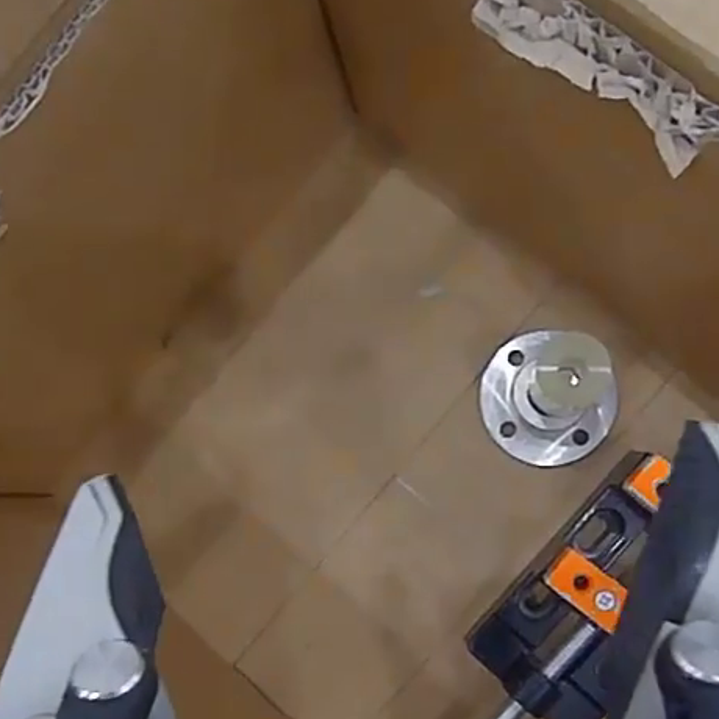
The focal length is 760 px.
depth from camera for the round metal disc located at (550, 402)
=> About 31.4 centimetres from the camera.
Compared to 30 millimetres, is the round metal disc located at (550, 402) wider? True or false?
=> true
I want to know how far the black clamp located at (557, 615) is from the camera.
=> It's about 29.2 centimetres away.
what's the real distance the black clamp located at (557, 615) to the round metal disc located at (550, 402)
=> approx 8.4 centimetres
